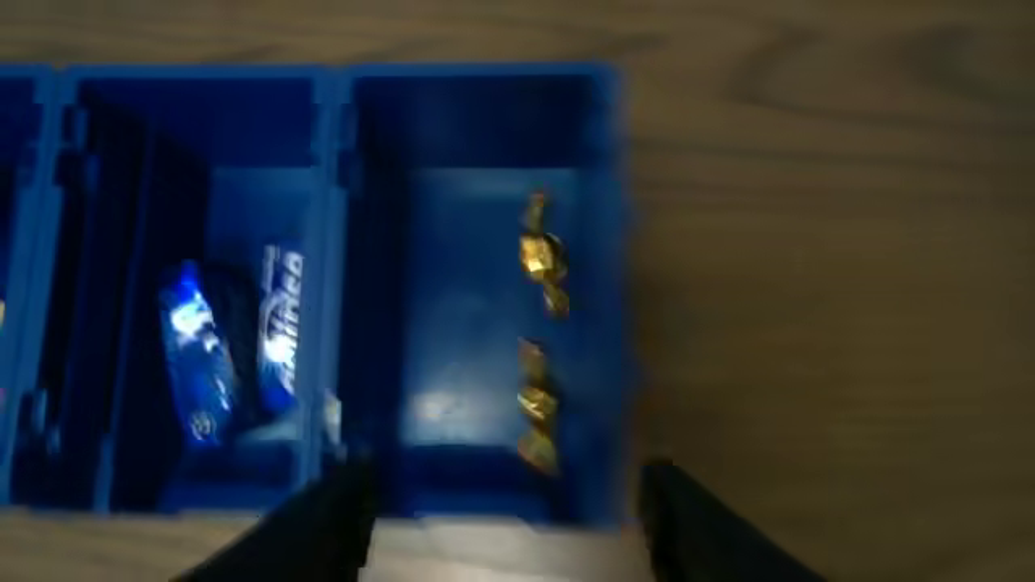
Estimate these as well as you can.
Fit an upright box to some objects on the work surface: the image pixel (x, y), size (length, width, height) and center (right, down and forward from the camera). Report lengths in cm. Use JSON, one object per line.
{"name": "blue plastic bin", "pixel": [439, 165], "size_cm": [16.9, 9.9, 8.1], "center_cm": [-1.4, 0.8, 21.7]}

